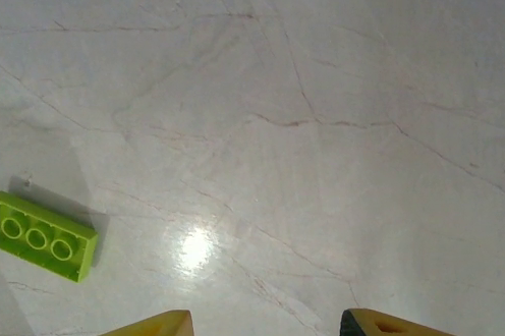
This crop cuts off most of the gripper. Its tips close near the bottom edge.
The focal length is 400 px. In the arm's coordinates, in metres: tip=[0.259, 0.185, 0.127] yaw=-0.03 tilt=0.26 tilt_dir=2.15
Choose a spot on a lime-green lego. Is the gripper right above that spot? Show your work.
Lime-green lego: pixel (19, 227)
Spot straight below the gripper: (299, 193)
Gap right in the picture ≈ -0.157 m
Gap up in the picture ≈ -0.023 m
Picture right, in the arm's axes = (cos(yaw), sin(yaw)) = (cos(-0.03), sin(-0.03)) = (1.000, -0.030)
Picture up, in the arm's axes = (-sin(yaw), cos(yaw)) = (0.030, 1.000)
Move = gap right × picture right + gap up × picture up = -0.157 × (1.000, -0.030) + (-0.023) × (0.030, 1.000) = (-0.158, -0.018) m
Target = tip + move = (0.259, 0.185) + (-0.158, -0.018) = (0.101, 0.167) m
Length of the move = √((-0.158)² + (-0.018)²) = 0.159 m
Lined up (within 0.02 m)? 0.159 ≥ 0.02, so no
